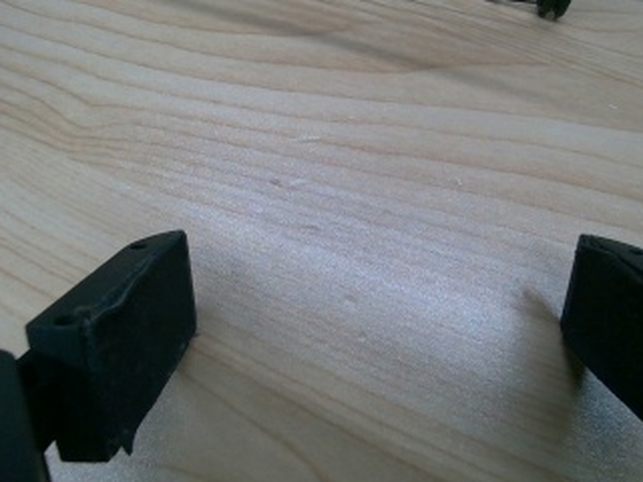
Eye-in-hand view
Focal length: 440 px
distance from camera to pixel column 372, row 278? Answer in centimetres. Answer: 10.4
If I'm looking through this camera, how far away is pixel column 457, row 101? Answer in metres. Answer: 0.128
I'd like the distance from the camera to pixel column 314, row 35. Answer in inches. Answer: 5.6
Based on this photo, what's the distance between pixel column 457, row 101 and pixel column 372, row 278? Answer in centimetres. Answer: 6.2
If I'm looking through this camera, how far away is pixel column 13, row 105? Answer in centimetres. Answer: 13.3
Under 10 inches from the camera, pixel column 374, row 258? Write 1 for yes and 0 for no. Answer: 1
